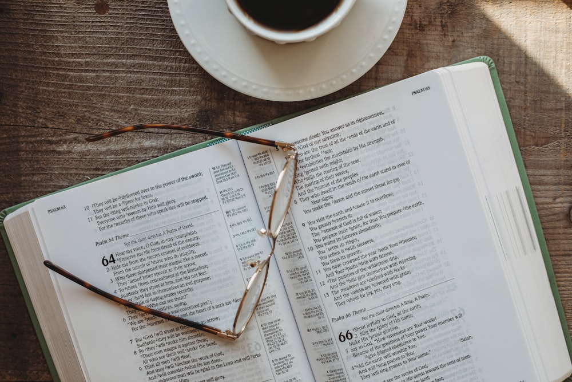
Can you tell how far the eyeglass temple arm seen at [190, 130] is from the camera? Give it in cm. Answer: 43.5 centimeters
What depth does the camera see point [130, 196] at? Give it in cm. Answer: 43.9 centimeters
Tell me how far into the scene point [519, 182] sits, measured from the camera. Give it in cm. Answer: 44.0 centimeters
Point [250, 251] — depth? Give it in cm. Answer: 43.5 centimeters
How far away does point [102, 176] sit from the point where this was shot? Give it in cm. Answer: 44.6 centimeters
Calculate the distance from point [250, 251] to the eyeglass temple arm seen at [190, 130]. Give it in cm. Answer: 9.2 centimeters
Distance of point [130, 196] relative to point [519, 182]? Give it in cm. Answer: 26.9 centimeters
